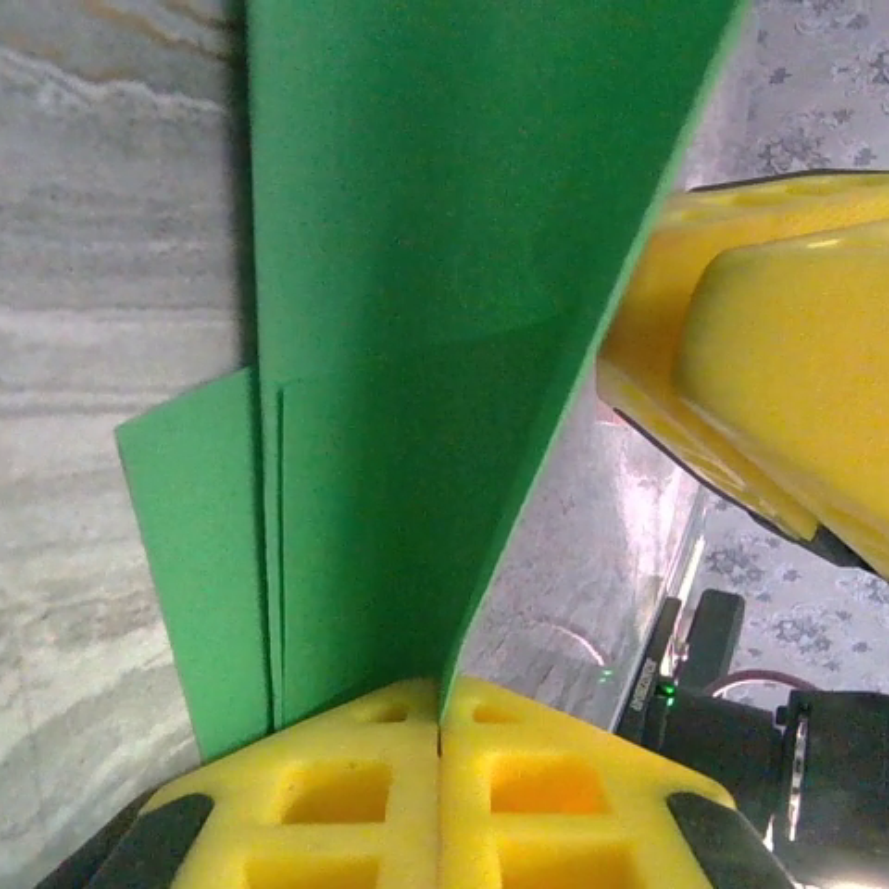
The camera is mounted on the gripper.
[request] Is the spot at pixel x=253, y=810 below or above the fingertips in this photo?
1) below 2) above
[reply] 1)
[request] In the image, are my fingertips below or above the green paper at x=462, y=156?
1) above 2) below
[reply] 2)
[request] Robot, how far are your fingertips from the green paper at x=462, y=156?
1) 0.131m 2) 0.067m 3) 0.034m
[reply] 2)
